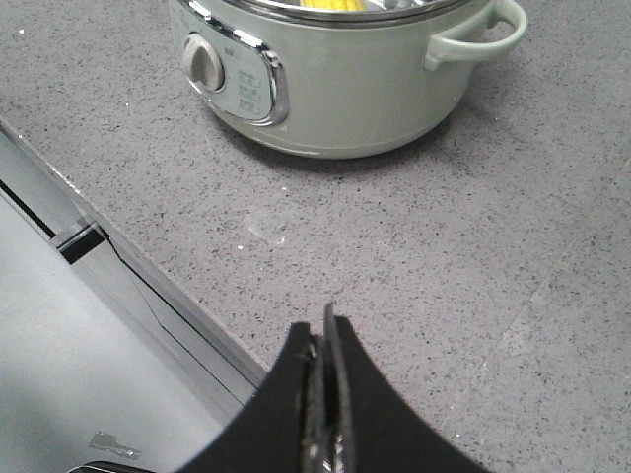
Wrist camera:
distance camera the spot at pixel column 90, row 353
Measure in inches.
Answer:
About 42.9 in
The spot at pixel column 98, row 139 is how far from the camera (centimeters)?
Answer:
About 40.8 cm
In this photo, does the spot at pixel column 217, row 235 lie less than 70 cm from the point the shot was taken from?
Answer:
Yes
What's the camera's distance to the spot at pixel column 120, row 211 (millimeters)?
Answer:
About 369 mm
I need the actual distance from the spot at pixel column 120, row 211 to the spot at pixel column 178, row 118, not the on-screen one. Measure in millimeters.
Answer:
About 104 mm
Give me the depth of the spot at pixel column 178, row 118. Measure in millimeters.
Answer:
About 425 mm
